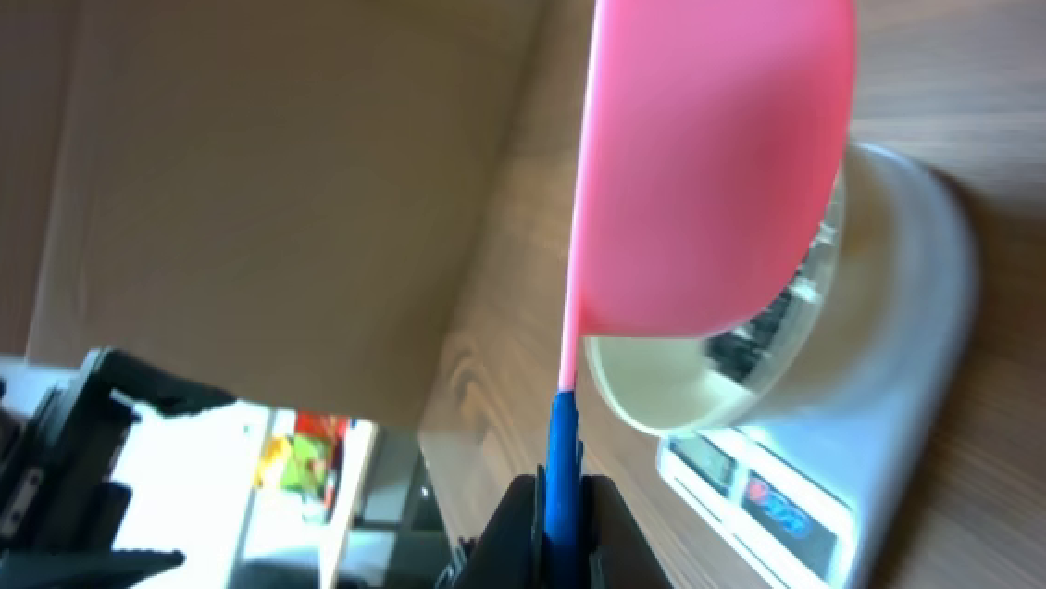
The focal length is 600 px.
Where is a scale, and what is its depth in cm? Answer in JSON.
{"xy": [791, 478], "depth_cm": 29.1}
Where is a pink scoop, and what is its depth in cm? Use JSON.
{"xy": [722, 63], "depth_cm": 8.5}
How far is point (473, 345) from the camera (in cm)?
89.5
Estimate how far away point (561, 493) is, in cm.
7.8
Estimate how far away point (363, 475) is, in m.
2.175
